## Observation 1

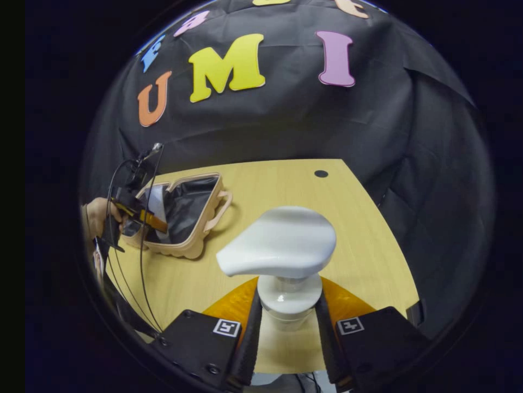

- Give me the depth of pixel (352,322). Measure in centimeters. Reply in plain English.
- Looks like 5.6 cm.
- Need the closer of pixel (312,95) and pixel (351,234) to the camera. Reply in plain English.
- Pixel (351,234) is closer.
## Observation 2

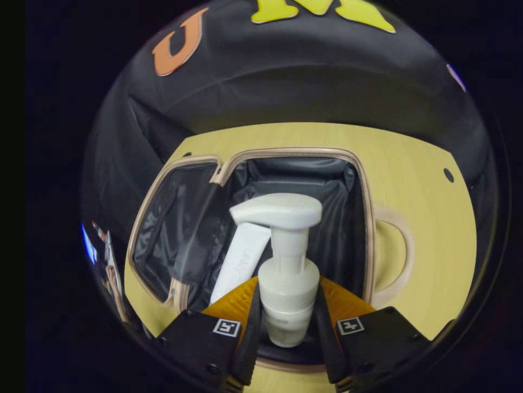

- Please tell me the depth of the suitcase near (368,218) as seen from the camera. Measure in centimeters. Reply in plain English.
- Maybe 17.8 cm.
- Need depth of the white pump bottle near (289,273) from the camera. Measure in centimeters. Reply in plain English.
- The white pump bottle near (289,273) sits about 8.7 cm away.
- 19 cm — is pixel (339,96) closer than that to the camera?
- No.
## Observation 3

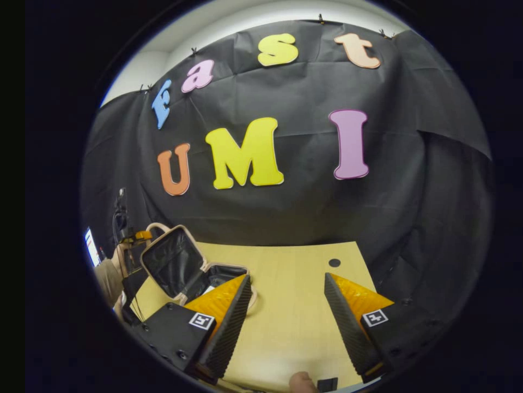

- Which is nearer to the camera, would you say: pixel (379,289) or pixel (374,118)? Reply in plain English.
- Pixel (374,118) is the nearer one.
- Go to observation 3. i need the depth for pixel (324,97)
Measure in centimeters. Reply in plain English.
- Approximately 57.9 cm.
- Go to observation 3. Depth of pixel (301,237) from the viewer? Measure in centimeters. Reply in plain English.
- Roughly 83.2 cm.
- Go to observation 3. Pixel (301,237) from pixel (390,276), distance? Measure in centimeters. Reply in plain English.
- About 76.8 cm, straight-line.
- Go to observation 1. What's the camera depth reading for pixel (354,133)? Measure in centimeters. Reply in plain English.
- Around 69.8 cm.
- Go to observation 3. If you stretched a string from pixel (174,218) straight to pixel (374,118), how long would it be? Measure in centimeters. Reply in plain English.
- approx 120.1 cm
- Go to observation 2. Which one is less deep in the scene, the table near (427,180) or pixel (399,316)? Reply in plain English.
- It looks like pixel (399,316) is nearer.
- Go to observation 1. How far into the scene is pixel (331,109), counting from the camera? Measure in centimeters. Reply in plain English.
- I'd say 63.5 cm.
